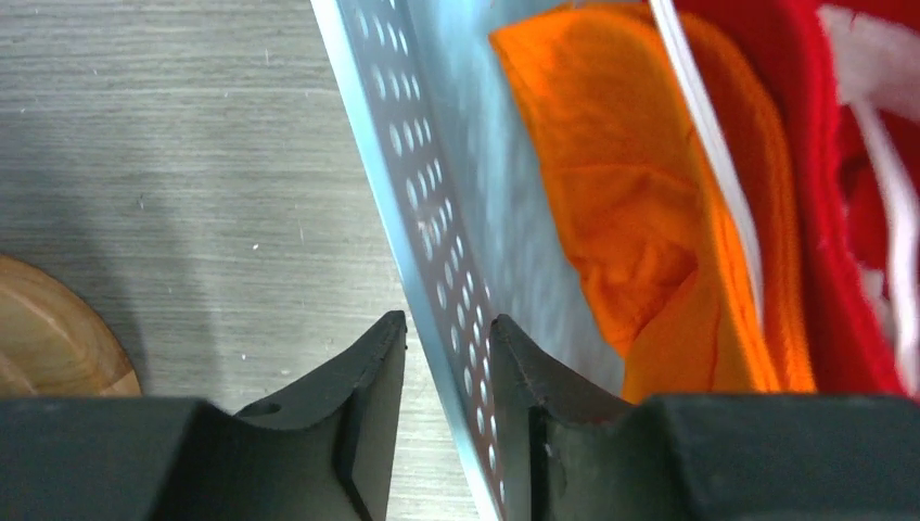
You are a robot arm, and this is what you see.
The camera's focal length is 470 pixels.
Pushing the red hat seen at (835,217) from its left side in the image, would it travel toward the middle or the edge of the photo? the edge
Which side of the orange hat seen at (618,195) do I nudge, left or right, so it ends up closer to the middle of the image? right
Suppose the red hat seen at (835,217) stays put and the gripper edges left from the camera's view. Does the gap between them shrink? no
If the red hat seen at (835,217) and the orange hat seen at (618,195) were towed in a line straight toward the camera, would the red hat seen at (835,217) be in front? yes
